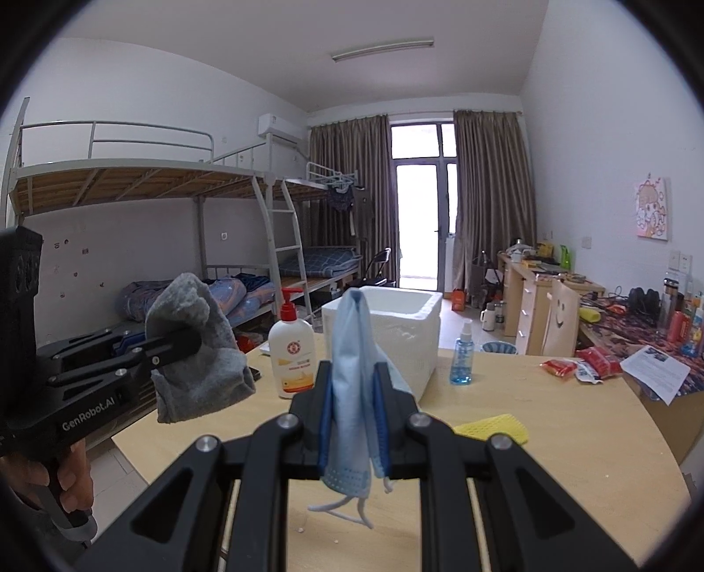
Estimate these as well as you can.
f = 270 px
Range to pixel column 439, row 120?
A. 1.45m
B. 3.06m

B. 3.06m

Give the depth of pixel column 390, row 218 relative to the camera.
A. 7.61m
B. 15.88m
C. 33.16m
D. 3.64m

D. 3.64m

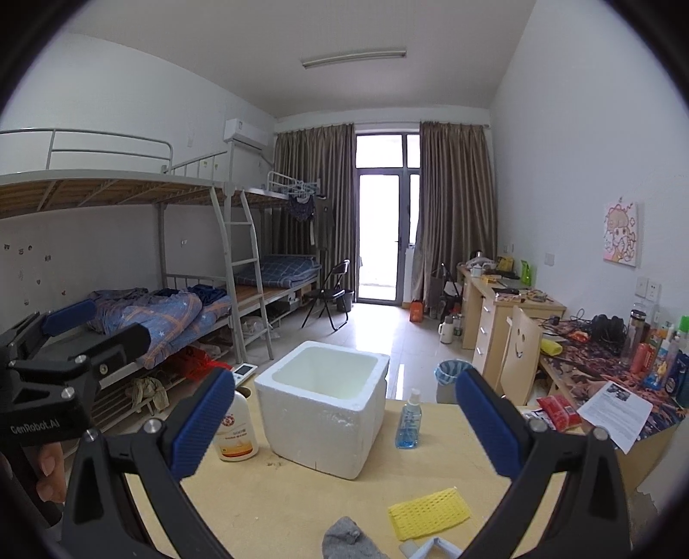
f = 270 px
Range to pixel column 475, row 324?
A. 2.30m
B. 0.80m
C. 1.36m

A. 2.30m

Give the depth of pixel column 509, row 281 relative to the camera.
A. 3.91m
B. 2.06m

B. 2.06m

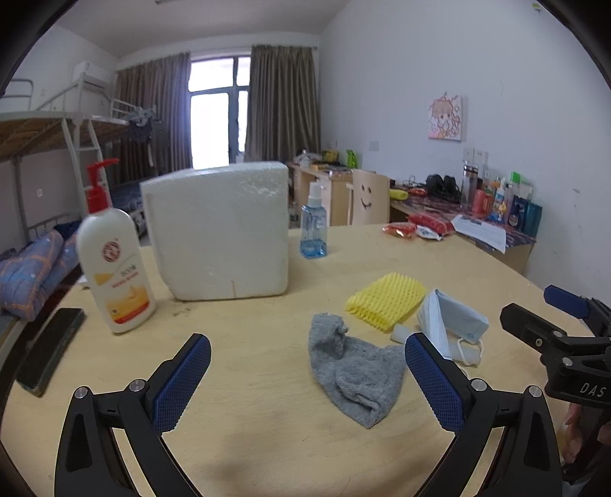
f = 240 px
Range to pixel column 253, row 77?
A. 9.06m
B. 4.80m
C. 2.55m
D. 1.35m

C. 2.55m

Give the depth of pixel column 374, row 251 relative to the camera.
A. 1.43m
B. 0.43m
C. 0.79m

B. 0.43m

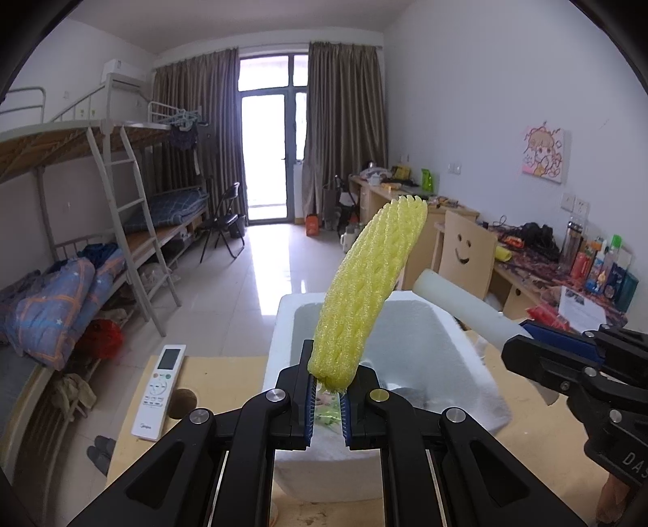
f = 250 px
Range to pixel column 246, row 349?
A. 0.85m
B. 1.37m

B. 1.37m

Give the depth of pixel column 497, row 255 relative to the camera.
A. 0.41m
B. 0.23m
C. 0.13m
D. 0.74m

D. 0.74m

